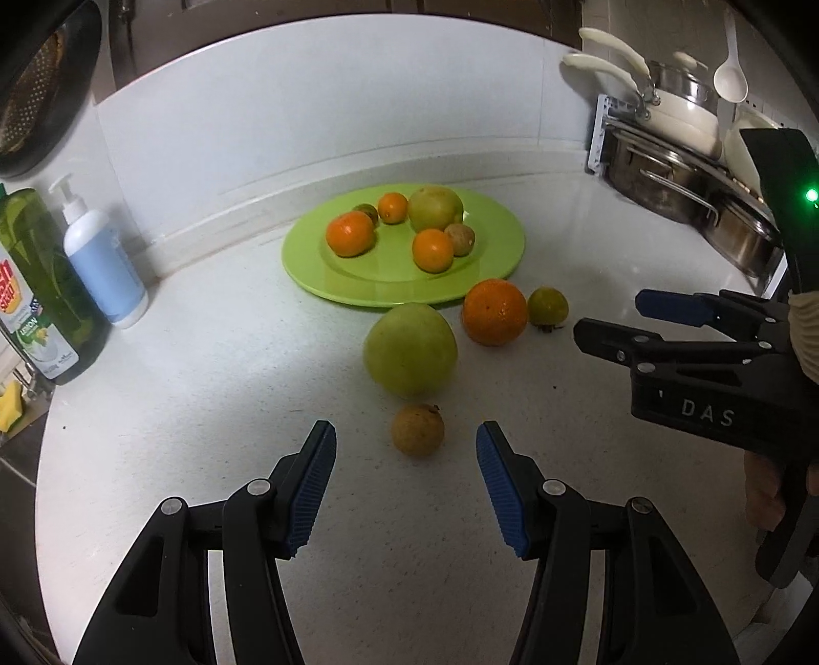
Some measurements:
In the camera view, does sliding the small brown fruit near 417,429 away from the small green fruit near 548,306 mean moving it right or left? Left.
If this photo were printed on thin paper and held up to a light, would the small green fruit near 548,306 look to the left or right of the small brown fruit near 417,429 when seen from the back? Left.
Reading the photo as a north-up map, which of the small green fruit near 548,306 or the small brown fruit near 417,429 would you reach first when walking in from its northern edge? The small green fruit.
